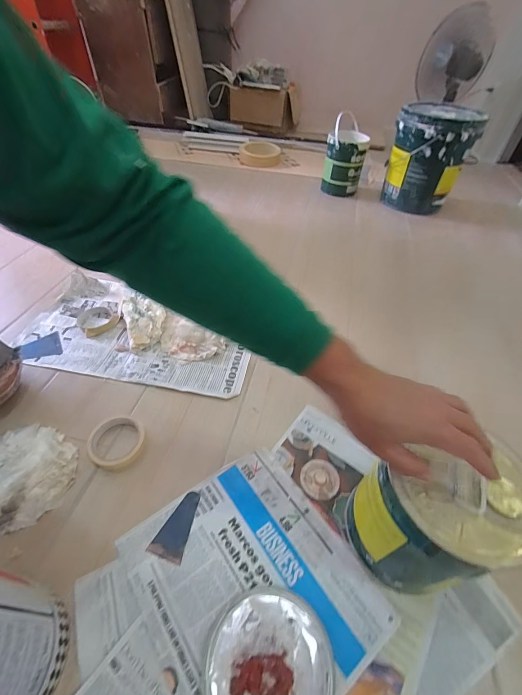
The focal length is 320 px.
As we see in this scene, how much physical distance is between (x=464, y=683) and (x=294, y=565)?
9.10 inches

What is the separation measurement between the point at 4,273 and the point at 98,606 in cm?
94.7

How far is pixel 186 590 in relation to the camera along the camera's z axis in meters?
0.42

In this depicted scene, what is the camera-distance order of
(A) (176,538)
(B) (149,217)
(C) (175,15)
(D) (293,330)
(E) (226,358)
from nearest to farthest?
1. (B) (149,217)
2. (D) (293,330)
3. (A) (176,538)
4. (E) (226,358)
5. (C) (175,15)

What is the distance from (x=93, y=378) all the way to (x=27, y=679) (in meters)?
0.45

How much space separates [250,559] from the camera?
0.45 m

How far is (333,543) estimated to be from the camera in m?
0.47

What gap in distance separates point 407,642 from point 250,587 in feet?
0.68

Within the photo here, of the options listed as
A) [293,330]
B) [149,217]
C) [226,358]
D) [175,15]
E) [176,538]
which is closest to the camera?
[149,217]

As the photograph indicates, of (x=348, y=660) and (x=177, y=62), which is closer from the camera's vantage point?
(x=348, y=660)

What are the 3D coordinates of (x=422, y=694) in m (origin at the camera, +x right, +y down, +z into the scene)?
(0.191, 0.411, 0.374)

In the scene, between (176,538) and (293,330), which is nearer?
(293,330)

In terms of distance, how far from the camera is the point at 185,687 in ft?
1.20

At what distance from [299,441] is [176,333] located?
37.5 cm

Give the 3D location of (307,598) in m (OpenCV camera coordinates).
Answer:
(0.062, 0.336, 0.424)

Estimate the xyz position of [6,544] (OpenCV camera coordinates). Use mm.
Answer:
(-362, 279, 449)

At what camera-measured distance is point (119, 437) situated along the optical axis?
22.54 inches

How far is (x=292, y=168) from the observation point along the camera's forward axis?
1.60 m

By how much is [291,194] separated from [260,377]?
3.800 feet

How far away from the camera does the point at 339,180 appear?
1351 millimetres

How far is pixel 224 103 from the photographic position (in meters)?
2.00

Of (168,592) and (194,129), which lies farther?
(194,129)

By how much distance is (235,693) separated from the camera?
361mm
